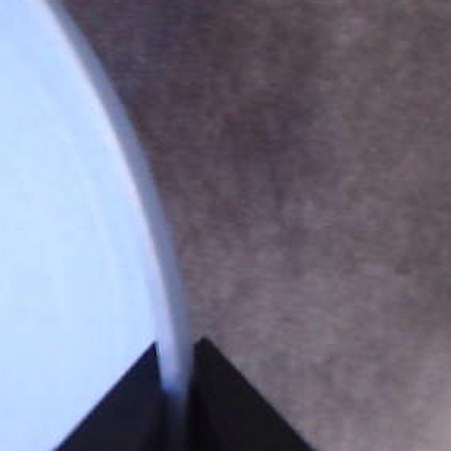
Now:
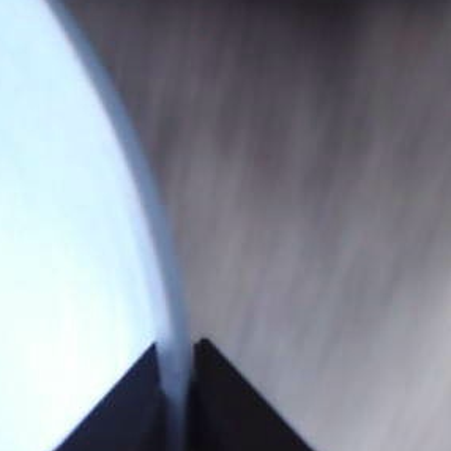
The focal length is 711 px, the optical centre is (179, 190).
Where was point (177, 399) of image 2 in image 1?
on the gripper
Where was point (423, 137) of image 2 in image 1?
[449, 0]
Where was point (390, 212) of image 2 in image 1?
[420, 61]
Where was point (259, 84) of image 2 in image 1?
out of view
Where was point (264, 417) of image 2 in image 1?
on the gripper
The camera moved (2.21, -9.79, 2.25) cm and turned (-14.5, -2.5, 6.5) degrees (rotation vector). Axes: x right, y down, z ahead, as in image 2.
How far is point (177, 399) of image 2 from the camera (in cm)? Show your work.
Match in image 1: it moves with the camera, so can't triangulate
Depth ≈ 10.7 cm
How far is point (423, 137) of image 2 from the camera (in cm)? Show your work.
Match in image 1: (449, 0)
Lens distortion: small
Without the rotation = (449, 0) rotated by (14.5, 2.5, -6.5) degrees = (482, -254)
Disparity in y = -254 - 137 = -391 px
Pixels from centre = -254 - 190 = -444 px
Depth = (focal length · move down - pixels from centre · move ahead) / disparity = (711 · (-9.79) - (-444) · 2.25) / (-391) = (-6960.69 - (-999)) / (-391) = -5961.69 / (-391) = 15.2 cm
